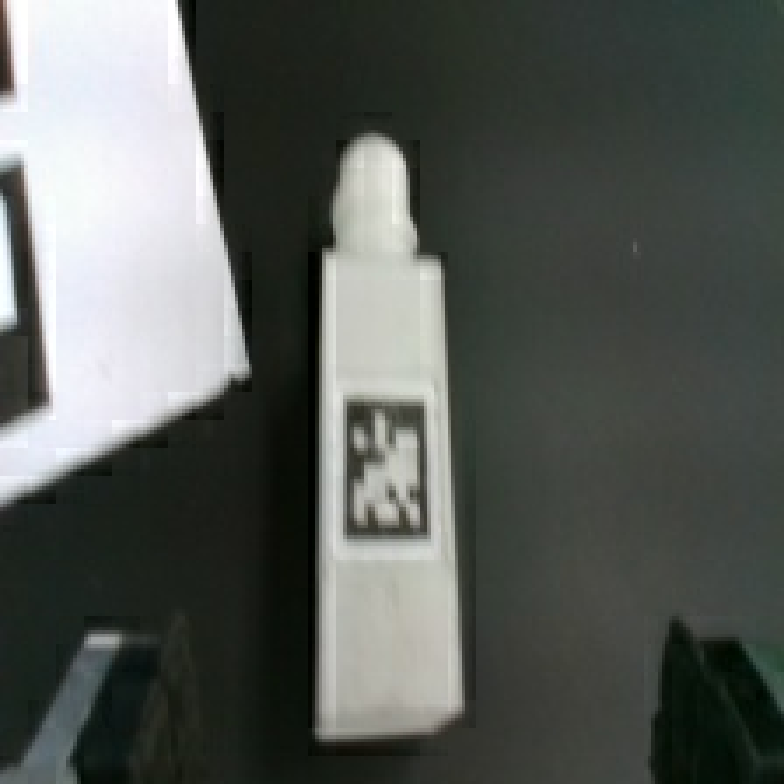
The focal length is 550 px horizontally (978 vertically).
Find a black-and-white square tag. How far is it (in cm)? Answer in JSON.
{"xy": [386, 439], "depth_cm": 13.0}
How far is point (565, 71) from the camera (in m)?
0.207
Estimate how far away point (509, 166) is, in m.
0.193
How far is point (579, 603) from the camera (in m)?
0.160
